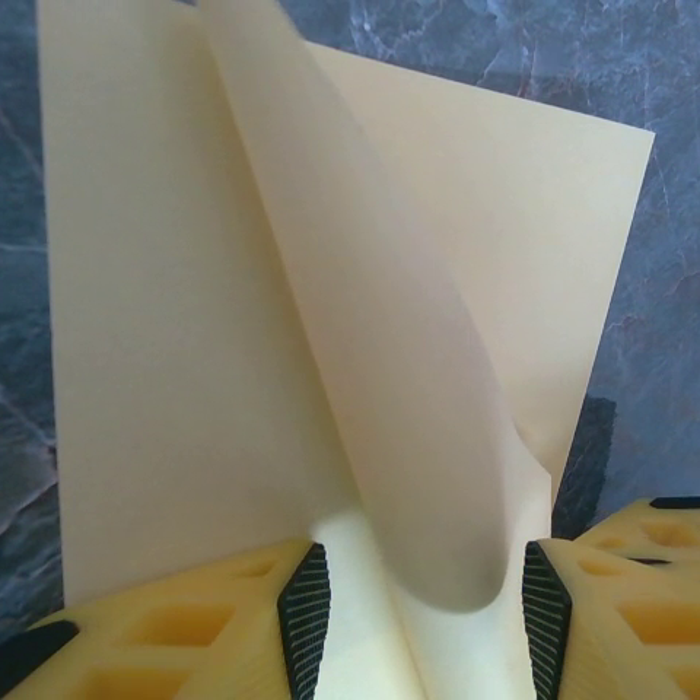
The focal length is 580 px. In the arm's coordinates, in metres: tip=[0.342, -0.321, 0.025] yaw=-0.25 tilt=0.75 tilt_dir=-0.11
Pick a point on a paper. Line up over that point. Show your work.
Paper: pixel (177, 292)
Where the gripper would land: (385, 535)
Gap right in the picture: about -0.028 m
Gap up in the picture: about 0.049 m
Picture right, in the arm's axes = (cos(yaw), sin(yaw)) = (cos(-0.25), sin(-0.25)) = (0.969, -0.247)
Picture up, in the arm's axes = (-sin(yaw), cos(yaw)) = (0.247, 0.969)
Move = gap right * picture right + gap up * picture up = -0.028 * (0.969, -0.247) + 0.049 * (0.247, 0.969) = (-0.015, 0.054) m
Goal = tip + move = (0.342, -0.321) + (-0.015, 0.054) = (0.327, -0.267) m
Distance to move = sqrt((-0.015)^2 + 0.054^2) = 0.056 m
Lined up before moving (within 0.02 m)? 0.056 >= 0.02, so no
